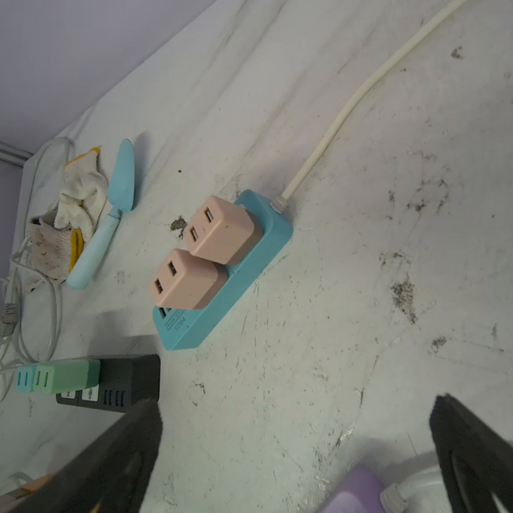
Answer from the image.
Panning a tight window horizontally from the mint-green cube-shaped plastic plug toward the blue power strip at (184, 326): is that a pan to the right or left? right
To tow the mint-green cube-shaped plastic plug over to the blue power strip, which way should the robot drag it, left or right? right
